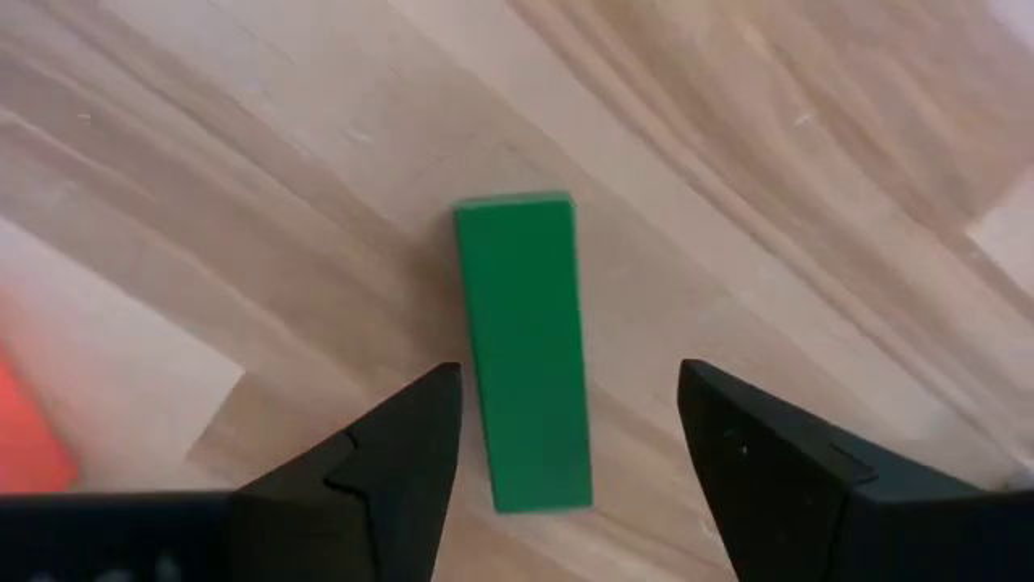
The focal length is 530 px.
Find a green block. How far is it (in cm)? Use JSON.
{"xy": [514, 228], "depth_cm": 10.7}
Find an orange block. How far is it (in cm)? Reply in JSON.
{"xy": [37, 468], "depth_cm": 12.9}
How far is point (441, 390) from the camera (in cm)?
9.0
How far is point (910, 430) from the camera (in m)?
0.144
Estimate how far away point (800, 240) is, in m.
0.126
